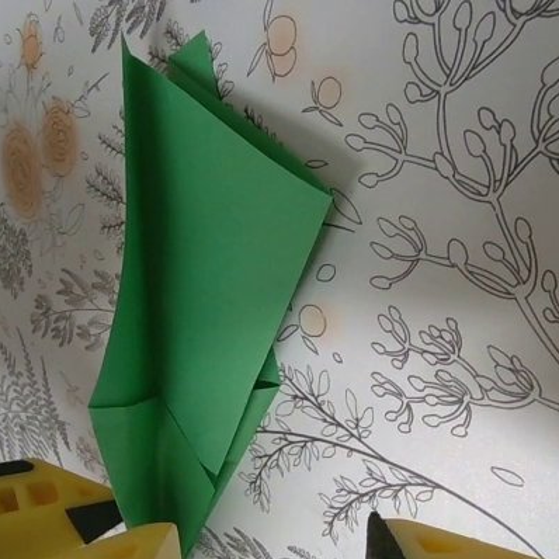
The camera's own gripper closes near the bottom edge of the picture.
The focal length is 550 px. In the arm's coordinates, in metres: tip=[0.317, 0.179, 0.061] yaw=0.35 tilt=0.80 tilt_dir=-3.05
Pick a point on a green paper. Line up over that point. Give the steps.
Green paper: pixel (225, 209)
Where the gripper would land: (427, 449)
Error right in the image ≈ -0.060 m
Error up in the image ≈ 0.054 m
Image right, in the arm's axes = (cos(yaw), sin(yaw)) = (cos(0.35), sin(0.35)) = (0.939, 0.343)
Image up, in the arm's axes = (-sin(yaw), cos(yaw)) = (-0.343, 0.939)
Move = error right × image right + error up × image up = -0.060 × (0.939, 0.343) + 0.054 × (-0.343, 0.939) = (-0.075, 0.030) m
Goal = tip + move = (0.317, 0.179) + (-0.075, 0.030) = (0.242, 0.209) m
Distance to move = √((-0.075)² + 0.030²) = 0.081 m
Lined up to begin with (within 0.02 m)? 0.081 ≥ 0.02, so no
